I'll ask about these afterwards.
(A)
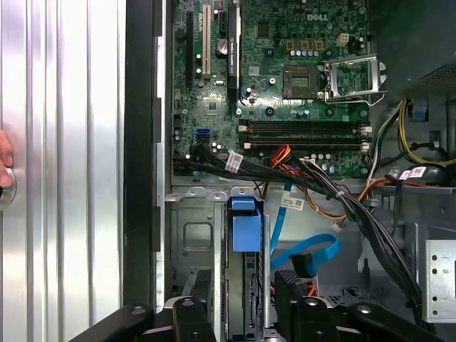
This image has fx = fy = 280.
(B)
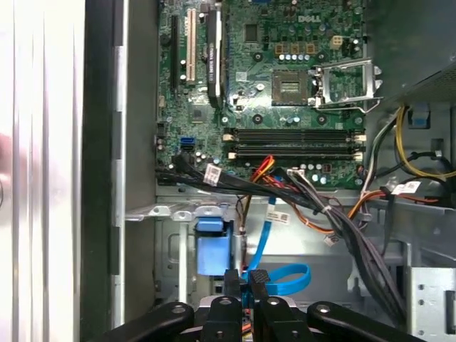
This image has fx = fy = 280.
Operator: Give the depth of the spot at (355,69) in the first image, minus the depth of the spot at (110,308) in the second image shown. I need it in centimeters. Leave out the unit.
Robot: 17.2
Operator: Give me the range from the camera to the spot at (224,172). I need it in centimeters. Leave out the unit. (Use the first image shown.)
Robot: 28.8
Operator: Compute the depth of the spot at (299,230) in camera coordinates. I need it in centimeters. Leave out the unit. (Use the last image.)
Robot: 34.6
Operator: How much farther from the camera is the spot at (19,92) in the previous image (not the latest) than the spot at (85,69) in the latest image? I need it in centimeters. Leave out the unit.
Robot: 18.4
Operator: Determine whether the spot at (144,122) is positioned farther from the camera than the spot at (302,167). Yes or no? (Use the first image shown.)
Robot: no
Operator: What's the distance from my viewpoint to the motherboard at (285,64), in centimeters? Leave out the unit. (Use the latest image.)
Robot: 33.6
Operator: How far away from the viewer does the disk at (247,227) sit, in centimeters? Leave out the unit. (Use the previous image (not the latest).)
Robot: 20.9
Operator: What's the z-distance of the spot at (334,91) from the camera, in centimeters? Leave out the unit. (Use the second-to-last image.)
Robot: 34.5
